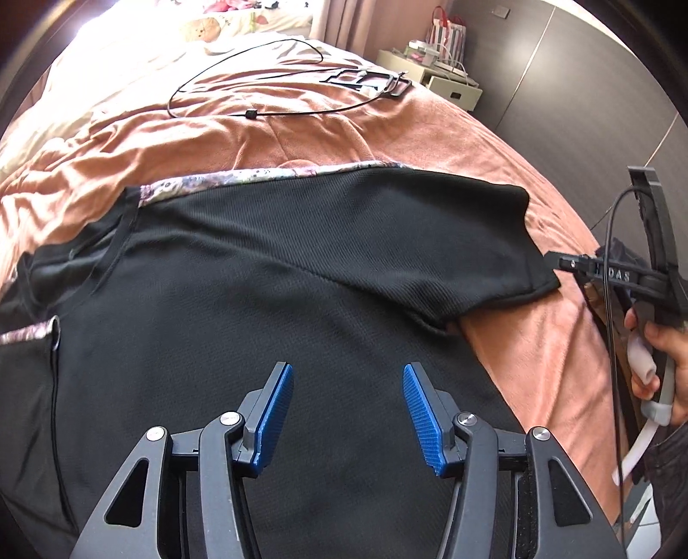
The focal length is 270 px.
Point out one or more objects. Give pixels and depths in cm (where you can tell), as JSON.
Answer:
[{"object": "dark wardrobe wall", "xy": [580, 86]}, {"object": "long black cable", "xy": [251, 114]}, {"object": "salmon blanket", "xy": [300, 128], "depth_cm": 25.6}]

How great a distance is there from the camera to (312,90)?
0.28m

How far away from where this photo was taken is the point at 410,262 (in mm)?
190

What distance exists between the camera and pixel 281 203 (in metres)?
0.21

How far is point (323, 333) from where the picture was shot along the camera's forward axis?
166 millimetres

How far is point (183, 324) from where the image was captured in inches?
5.91

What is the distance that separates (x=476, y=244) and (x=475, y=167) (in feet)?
0.52

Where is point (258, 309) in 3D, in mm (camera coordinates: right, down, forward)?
(-57, 8, 165)

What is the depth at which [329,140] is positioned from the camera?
0.26 m

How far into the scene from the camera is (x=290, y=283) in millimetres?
179

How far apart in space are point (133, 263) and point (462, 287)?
0.854 feet

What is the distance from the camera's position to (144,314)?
0.15 metres

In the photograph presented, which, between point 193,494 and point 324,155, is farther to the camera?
point 324,155

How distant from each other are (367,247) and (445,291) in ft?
0.22

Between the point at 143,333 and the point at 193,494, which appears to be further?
the point at 143,333

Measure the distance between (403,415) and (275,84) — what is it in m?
0.43

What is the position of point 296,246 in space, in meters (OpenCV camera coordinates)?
(-0.038, -0.039, 0.193)

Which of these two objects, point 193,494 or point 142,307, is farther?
point 142,307
